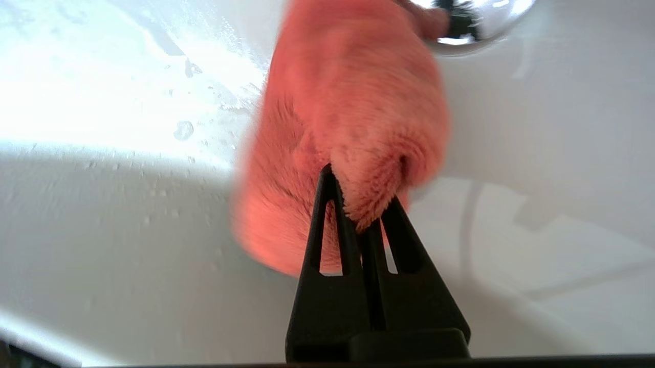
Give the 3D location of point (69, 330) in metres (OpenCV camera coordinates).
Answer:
(-0.127, 0.071, 0.160)

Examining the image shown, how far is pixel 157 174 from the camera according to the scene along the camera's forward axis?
8.53 inches

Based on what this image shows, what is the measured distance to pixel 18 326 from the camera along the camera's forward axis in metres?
0.160

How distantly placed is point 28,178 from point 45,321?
0.098 metres

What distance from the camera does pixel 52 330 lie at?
0.522 feet

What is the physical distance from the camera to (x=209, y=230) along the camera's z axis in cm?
21.4

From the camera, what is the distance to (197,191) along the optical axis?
8.45 inches

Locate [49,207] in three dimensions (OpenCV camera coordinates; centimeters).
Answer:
(-17.0, 1.4, 19.8)

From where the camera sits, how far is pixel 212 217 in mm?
215

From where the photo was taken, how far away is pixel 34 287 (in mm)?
169

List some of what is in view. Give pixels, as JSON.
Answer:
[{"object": "towel", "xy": [353, 127]}]

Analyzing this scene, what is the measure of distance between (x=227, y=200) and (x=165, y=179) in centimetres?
4.5

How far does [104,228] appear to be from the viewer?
198mm

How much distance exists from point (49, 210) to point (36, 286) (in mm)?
50
